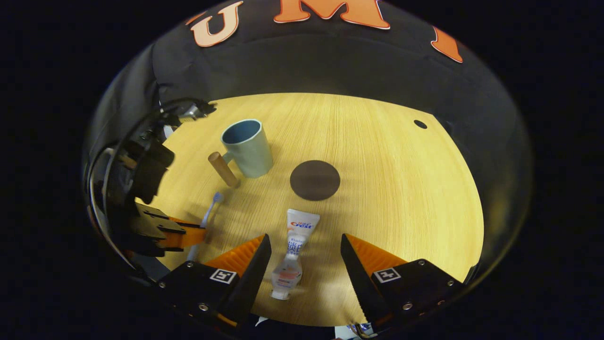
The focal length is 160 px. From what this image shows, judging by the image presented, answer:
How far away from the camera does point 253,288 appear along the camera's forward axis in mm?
85

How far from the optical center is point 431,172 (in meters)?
0.26

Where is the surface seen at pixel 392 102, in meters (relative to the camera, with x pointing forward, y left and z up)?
(0.444, -0.364, 0.365)

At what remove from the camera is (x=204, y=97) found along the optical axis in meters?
0.62

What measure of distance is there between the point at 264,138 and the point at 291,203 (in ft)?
0.44

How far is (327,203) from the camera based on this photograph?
0.830ft

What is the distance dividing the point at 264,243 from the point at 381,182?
24.0cm

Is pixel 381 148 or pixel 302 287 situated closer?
pixel 302 287

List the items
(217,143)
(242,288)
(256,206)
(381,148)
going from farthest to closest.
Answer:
(217,143) → (381,148) → (256,206) → (242,288)

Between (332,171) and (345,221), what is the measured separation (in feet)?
0.36

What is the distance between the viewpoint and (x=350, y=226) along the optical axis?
8.90 inches

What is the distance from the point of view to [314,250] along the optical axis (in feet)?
0.69

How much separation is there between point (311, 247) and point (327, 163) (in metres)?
0.18

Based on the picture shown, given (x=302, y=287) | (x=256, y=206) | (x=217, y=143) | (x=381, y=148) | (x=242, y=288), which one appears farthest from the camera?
(x=217, y=143)

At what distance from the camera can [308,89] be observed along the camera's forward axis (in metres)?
0.51

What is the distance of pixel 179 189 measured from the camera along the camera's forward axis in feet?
1.03

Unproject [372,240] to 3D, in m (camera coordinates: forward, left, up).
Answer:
(0.208, -0.113, -0.097)

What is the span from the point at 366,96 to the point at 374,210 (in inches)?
19.95

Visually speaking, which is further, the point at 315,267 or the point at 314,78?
the point at 314,78

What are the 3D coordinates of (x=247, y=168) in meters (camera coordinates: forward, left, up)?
(0.270, 0.094, 0.034)

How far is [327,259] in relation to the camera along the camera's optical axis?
20.0 centimetres

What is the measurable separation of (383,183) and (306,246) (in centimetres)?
19.0

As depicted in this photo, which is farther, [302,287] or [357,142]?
[357,142]
